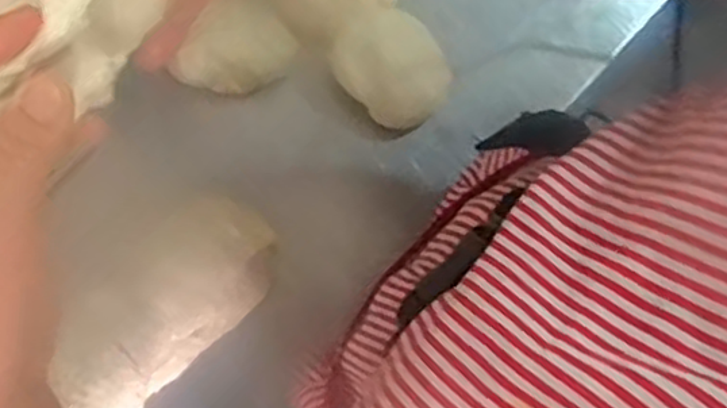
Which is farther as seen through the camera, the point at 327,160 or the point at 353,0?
the point at 327,160

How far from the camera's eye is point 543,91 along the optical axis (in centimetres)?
56.4

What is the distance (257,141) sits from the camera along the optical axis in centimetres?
60.1

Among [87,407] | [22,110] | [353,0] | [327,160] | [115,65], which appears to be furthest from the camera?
[327,160]

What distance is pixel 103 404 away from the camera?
469mm

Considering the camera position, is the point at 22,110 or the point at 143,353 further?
the point at 143,353

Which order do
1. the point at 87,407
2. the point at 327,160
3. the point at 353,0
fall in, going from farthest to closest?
the point at 327,160 → the point at 353,0 → the point at 87,407

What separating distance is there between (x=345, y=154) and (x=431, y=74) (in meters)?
0.083

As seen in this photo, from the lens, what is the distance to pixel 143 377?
1.584 feet

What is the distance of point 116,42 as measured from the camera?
0.285 meters

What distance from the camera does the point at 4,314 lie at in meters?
0.243

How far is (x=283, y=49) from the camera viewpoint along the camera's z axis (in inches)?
21.51

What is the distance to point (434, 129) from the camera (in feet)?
1.845

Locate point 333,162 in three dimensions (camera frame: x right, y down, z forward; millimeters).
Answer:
(-22, -29, 593)

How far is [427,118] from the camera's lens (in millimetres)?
551

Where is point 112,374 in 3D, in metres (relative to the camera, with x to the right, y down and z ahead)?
(-0.139, 0.094, 0.474)

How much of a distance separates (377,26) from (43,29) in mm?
305

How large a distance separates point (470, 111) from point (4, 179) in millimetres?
371

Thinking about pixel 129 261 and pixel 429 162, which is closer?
pixel 129 261

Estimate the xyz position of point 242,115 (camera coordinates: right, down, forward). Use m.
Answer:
(-0.085, -0.062, 0.590)

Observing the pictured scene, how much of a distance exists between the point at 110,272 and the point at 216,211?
2.75 inches

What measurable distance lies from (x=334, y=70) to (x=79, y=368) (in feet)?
0.788
